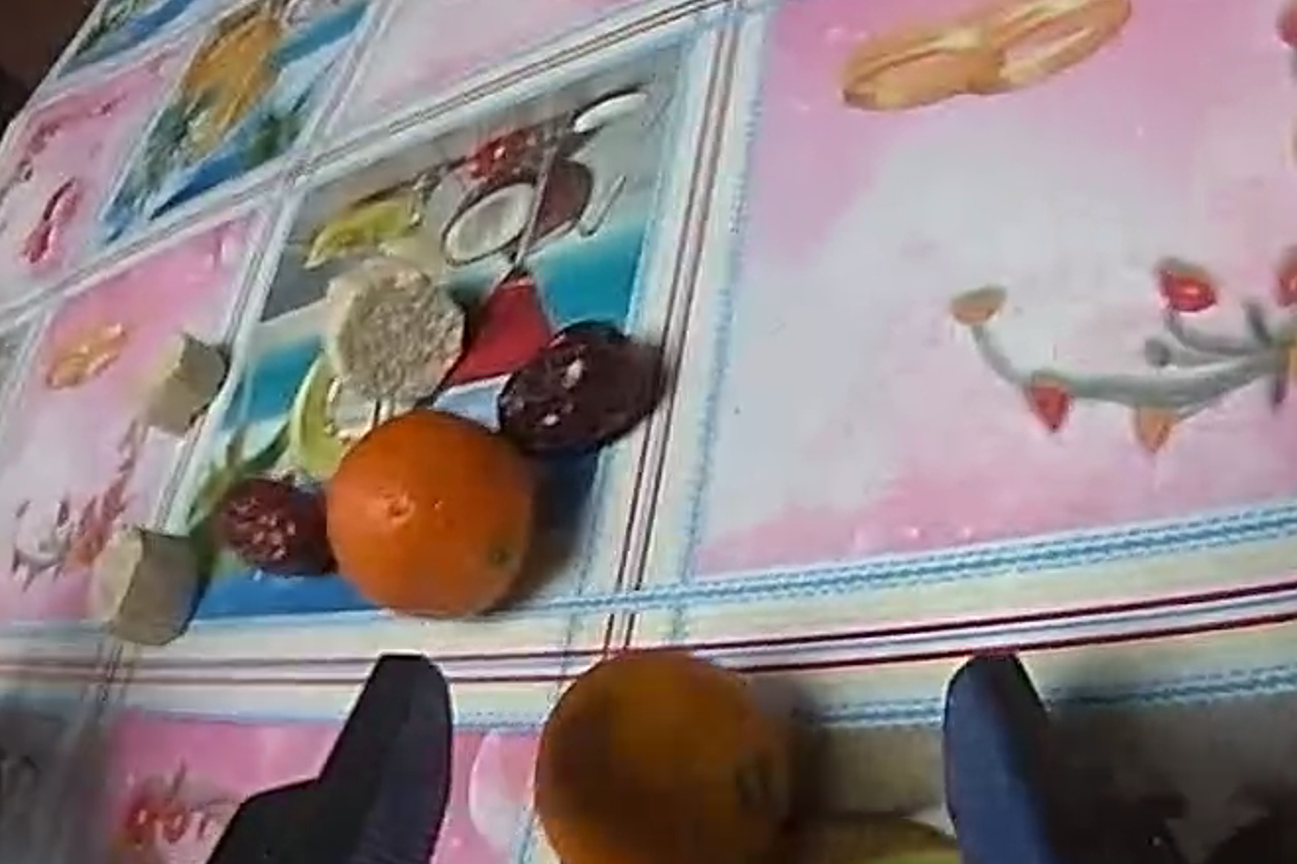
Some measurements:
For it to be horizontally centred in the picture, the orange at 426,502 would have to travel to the right.
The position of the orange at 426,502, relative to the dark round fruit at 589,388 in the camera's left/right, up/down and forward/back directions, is 2.3 centimeters to the left, 1.7 centimeters down and 1.5 centimeters back.
